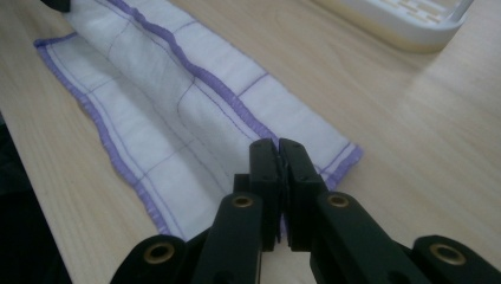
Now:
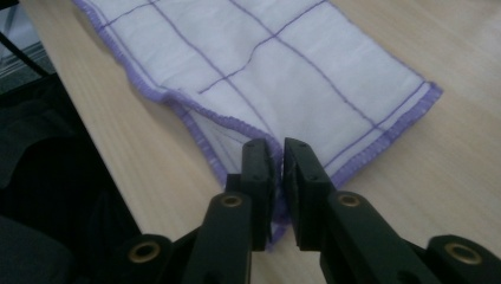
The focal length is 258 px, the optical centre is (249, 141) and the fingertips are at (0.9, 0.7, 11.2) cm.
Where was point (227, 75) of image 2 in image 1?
[187, 142]
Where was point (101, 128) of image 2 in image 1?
[52, 199]
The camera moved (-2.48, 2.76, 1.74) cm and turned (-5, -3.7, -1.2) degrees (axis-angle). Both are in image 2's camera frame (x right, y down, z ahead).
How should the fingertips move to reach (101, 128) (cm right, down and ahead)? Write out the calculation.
Same point in image 1: (52, 199)
Lens distortion: small
Corrected for the turn = (52, 199) rotated by (5, 3.7, 1.2) degrees = (79, 170)
Parallax in y = 170 − 128 = 42 px
Pixels from centre = 170 − 141 = 29 px
Depth = (focal length × move down − pixels from centre × move ahead) / parallax = (258 × 2.76 − 29 × 1.74) / 42 = (712.08 − 50.46) / 42 = 661.62 / 42 = 15.8 cm
Right of the camera = (x − centre x) × depth / focal length = (101 − 249) × 15.8 / 258 = -9.1 cm
Down from the camera = (y − centre y) × depth / focal length = (128 − 141) × 15.8 / 258 = -0.8 cm
From the fingertips = (right, down, depth) − fingertips = (-9.1, -0.8, 15.8) − (0.9, 0.7, 11.2) = (-10.0, -1.5, 4.6) cm
Would closing now pinch that exact spot? no
